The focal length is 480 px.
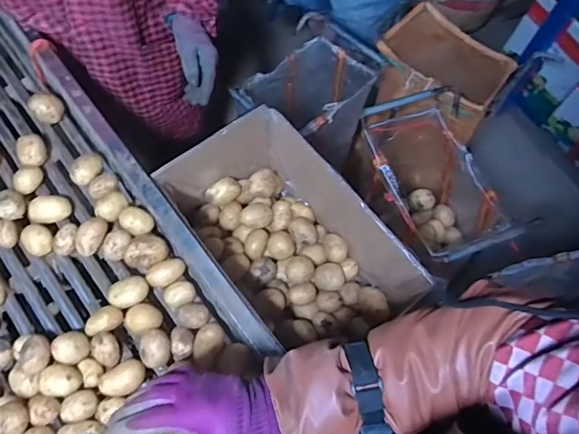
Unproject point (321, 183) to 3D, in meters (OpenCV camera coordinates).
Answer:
(0.053, -0.057, 0.820)

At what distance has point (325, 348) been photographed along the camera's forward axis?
453 mm

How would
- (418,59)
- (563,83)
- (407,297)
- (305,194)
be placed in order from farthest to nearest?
(563,83)
(418,59)
(305,194)
(407,297)

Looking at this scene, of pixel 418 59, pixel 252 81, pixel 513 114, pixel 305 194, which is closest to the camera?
pixel 305 194

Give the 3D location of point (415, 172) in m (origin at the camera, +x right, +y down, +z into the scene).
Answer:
(0.313, -0.111, 1.221)

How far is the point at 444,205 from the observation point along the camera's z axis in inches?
48.10

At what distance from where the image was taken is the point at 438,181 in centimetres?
119.4

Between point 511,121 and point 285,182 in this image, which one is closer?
point 285,182

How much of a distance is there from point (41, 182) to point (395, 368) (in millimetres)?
606

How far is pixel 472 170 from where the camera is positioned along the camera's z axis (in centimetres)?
97.8

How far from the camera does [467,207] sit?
1.140 m

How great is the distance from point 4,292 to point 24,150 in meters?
0.219

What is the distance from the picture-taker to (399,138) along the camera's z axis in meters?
1.182

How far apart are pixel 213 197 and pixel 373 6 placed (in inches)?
25.15

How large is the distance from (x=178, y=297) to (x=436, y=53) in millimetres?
968

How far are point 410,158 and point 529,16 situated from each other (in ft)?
2.575

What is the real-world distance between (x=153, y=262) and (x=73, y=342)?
151 millimetres

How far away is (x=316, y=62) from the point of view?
3.667ft

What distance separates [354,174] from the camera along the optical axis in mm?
1245

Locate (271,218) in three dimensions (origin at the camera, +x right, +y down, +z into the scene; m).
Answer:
(-0.034, 0.002, 0.891)

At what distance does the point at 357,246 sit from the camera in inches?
33.46

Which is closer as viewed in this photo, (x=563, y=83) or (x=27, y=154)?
(x=27, y=154)

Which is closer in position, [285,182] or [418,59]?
[285,182]
